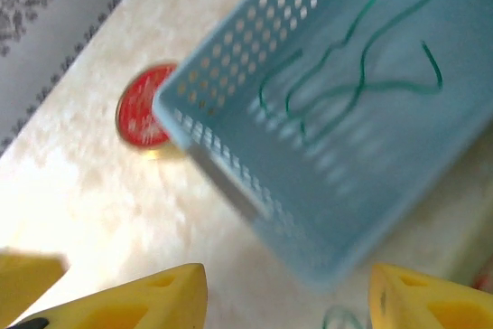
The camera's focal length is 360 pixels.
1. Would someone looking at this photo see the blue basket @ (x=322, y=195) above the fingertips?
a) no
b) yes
b
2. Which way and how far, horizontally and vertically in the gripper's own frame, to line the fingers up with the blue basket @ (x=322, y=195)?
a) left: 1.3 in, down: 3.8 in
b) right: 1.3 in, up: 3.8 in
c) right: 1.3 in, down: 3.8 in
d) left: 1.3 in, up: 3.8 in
c
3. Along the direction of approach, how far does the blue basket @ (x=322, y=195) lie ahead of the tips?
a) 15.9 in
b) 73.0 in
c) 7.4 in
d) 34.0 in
c
